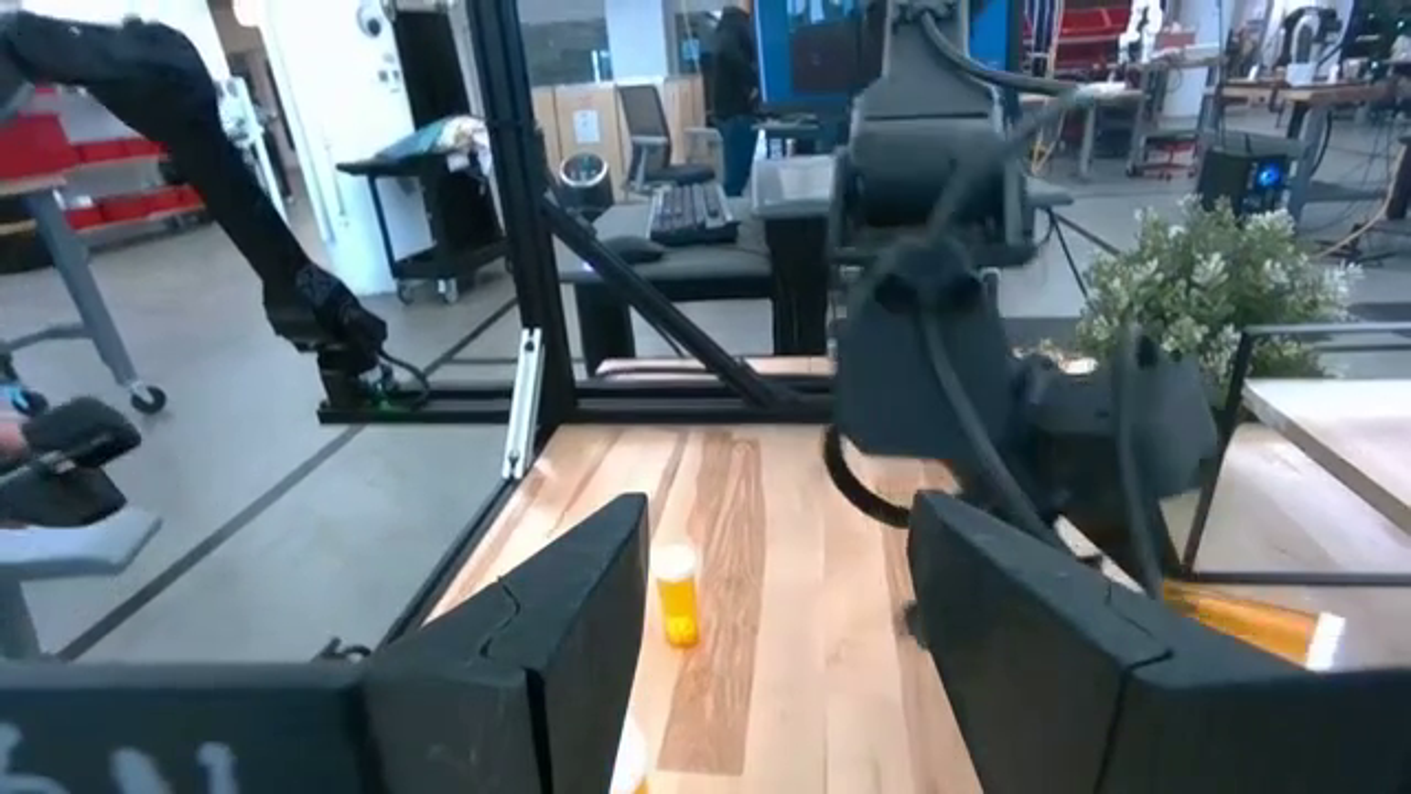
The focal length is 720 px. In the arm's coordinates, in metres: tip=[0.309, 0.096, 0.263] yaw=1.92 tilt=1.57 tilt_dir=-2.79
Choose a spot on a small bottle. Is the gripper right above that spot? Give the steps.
Small bottle: pixel (673, 561)
Going straight down, the gripper lands: below the picture
Gap right in the picture ~ -0.054 m
Gap up in the picture ~ 0.291 m
Picture right, in the arm's axes = (cos(yaw), sin(yaw)) = (cos(1.92), sin(1.92)) = (-0.342, 0.940)
Picture up, in the arm's axes = (-sin(yaw), cos(yaw)) = (-0.940, -0.342)
Move = gap right * picture right + gap up * picture up = -0.054 * (-0.342, 0.940) + 0.291 * (-0.940, -0.342) = (-0.255, -0.150) m
Goal = tip + move = (0.309, 0.096) + (-0.255, -0.150) = (0.054, -0.054) m
Length of the move = sqrt((-0.255)**2 + (-0.150)**2) = 0.296 m
Lined up (within 0.02 m)? 0.296 >= 0.02, so no
